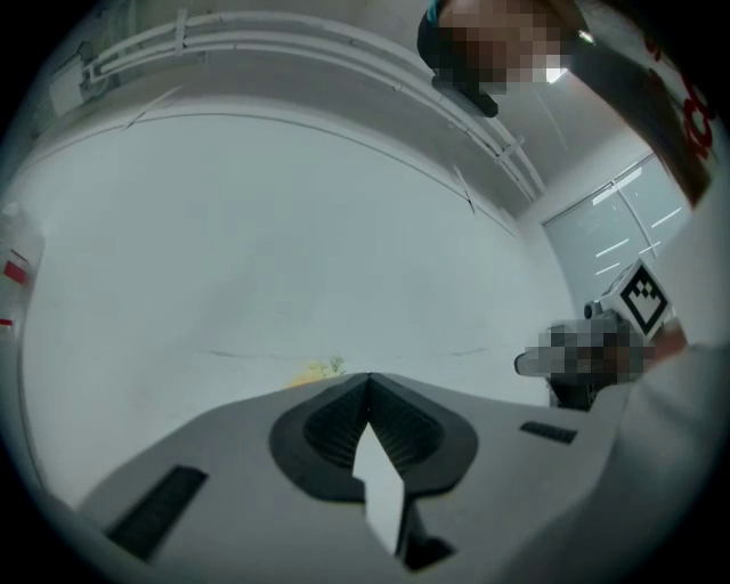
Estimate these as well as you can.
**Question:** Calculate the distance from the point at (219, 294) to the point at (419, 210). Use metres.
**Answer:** 0.830 metres.

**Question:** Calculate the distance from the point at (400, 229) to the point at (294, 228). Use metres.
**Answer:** 0.397 metres.

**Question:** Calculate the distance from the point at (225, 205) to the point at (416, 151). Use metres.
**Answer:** 1.415 metres.

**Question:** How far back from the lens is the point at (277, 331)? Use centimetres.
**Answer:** 36.5 centimetres.

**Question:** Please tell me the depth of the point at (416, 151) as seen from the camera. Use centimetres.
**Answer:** 112.7 centimetres.

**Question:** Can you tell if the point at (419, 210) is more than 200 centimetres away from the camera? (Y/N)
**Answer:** N.

